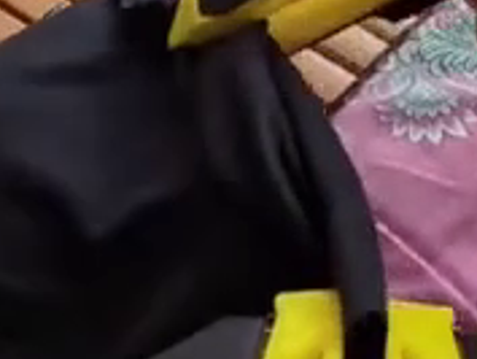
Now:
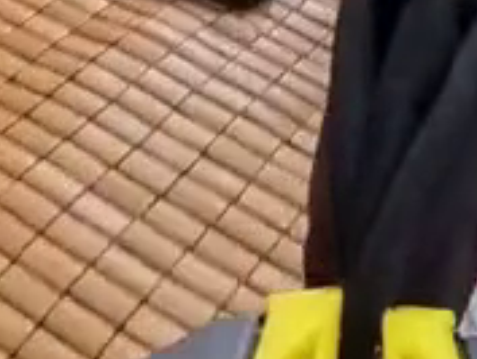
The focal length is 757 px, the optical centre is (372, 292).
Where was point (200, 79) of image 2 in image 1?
out of view
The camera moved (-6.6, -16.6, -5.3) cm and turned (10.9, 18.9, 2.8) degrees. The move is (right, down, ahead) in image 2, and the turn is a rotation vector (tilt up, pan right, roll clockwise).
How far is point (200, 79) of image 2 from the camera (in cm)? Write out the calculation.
Match in image 1: out of view, so can't triangulate
Estimated depth ≈ 62.6 cm
